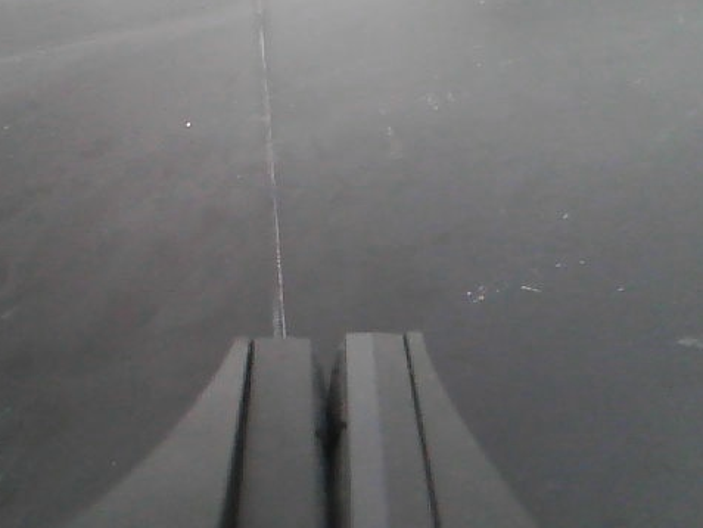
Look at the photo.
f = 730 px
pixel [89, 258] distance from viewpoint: 14 in
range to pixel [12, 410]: 12 in
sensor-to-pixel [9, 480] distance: 11 in
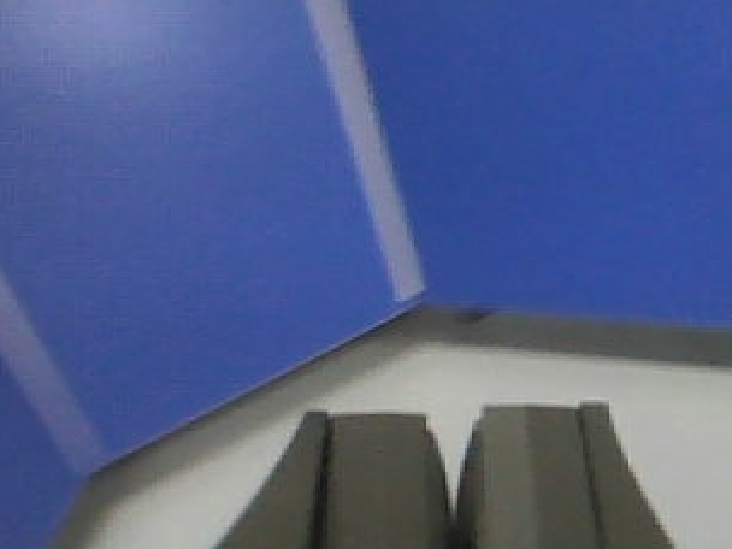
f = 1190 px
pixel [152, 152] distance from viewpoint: 42 in
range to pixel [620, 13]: 38 in
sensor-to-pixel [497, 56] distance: 41 in
